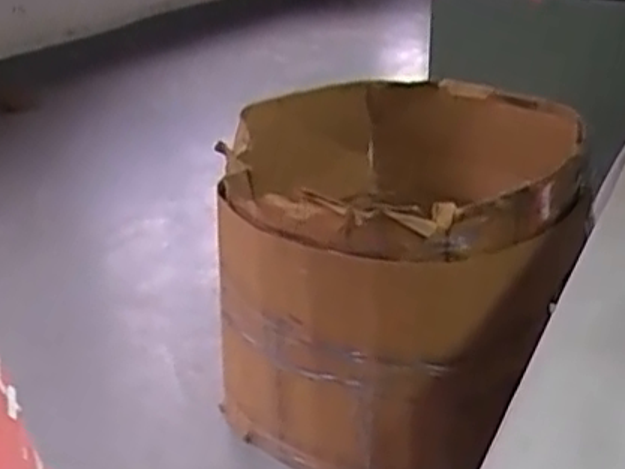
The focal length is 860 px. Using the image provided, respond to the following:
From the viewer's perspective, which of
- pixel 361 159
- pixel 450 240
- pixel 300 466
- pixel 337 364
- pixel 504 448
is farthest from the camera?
pixel 361 159

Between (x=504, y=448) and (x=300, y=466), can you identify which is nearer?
(x=504, y=448)

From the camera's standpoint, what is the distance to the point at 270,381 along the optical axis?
1715 mm

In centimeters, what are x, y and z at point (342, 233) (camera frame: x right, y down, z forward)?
(5.1, -0.2, 144.8)

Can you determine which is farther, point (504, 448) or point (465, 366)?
point (465, 366)

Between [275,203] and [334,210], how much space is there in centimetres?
13.6

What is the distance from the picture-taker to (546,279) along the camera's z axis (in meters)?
1.615

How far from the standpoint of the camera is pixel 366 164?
2.308 m

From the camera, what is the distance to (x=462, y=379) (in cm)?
148.8

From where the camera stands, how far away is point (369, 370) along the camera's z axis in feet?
5.050

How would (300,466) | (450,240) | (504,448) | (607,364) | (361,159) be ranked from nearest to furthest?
(504,448) < (607,364) < (450,240) < (300,466) < (361,159)

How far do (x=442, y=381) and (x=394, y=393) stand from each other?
0.091 m

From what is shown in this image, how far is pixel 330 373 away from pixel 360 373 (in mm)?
74

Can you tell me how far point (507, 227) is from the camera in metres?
1.464

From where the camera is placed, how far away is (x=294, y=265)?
1513 mm

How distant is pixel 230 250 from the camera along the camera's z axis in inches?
67.64

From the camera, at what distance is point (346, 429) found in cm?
165.5

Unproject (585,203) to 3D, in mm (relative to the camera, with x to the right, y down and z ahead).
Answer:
(521, -61, 1611)

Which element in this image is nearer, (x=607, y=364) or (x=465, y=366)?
(x=607, y=364)

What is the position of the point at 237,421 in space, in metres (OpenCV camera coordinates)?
(-0.163, 0.410, 1.893)

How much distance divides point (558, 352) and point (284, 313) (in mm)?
875

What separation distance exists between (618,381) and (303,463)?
115.3 centimetres

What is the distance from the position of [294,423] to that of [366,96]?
84.7 cm
